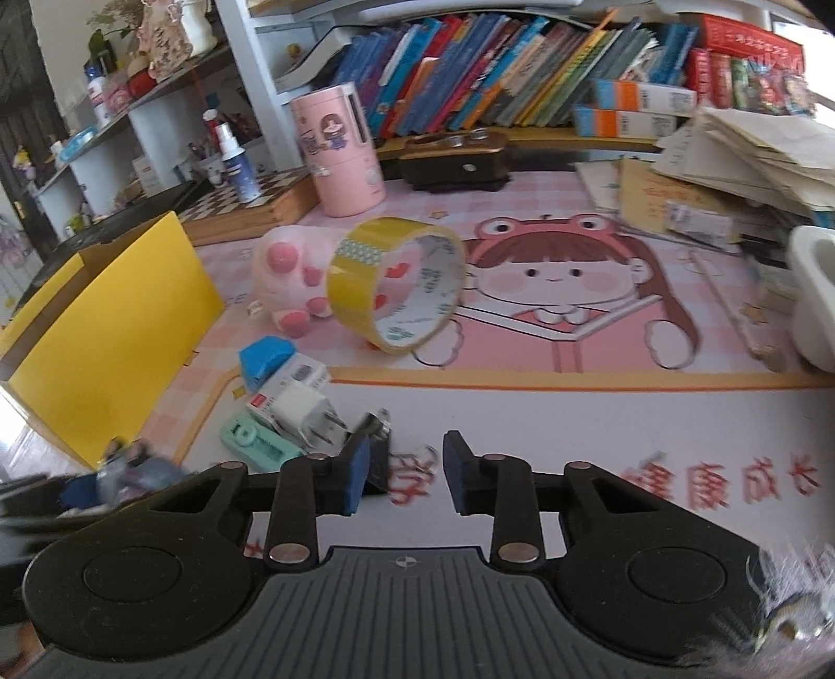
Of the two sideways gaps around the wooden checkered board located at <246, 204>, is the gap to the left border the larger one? No.
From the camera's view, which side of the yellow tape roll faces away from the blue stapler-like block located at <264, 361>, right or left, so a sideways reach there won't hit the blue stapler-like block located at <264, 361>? Right.
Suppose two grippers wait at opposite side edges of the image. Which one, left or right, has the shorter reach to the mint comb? Left.
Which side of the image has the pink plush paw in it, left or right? Left.
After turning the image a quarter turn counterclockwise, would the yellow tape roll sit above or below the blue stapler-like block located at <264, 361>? Above.
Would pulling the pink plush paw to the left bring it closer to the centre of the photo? No.
